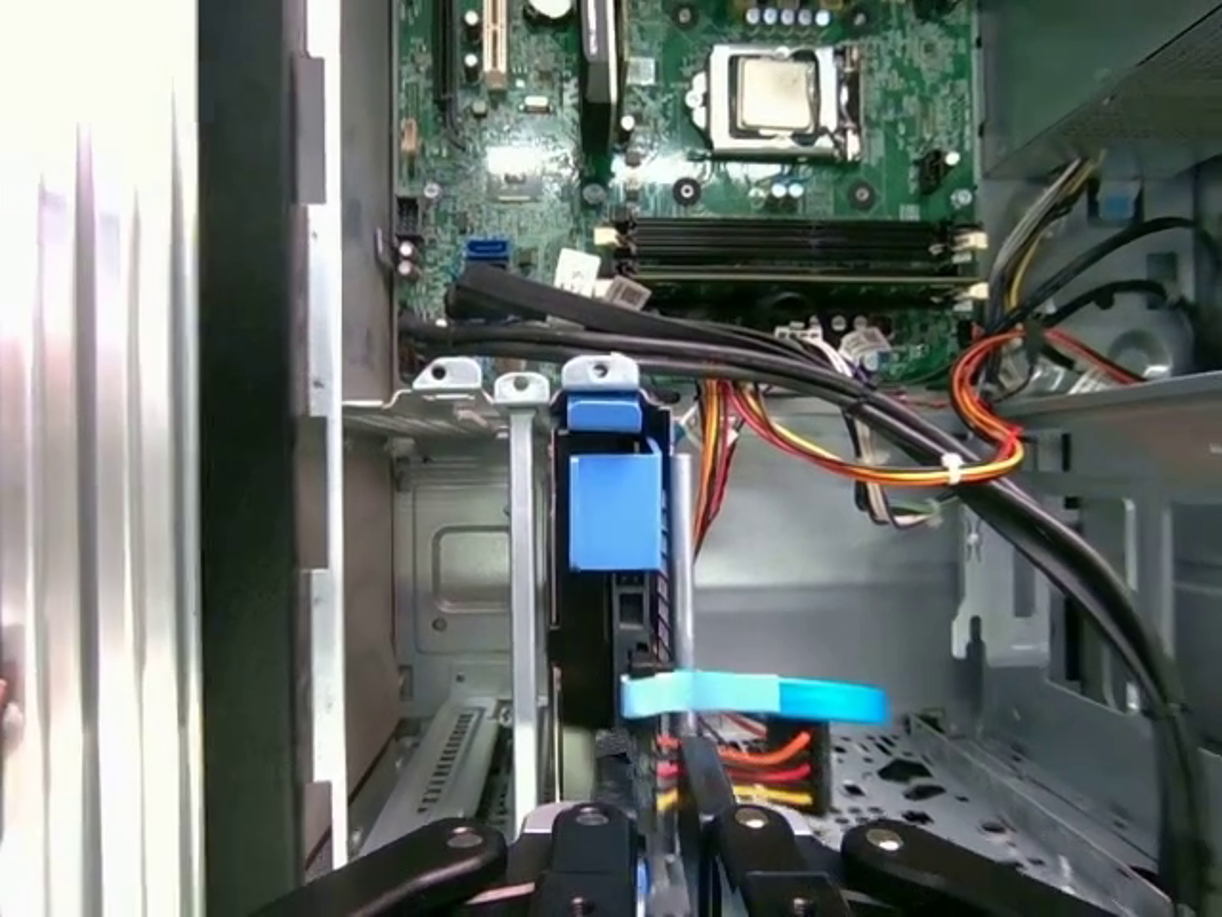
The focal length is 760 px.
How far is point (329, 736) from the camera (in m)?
0.157
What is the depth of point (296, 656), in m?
0.151
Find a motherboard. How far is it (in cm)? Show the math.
Location: (753, 163)
Opposite edges: (398, 190), (974, 190)
Apparent size = 974 − 398 = 576 px
Physical size ≈ 24.3 cm
Depth = focal length × physical size / apparent size = 760 × 24.3 / 576 = 32.1 cm
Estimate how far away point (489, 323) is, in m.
0.268
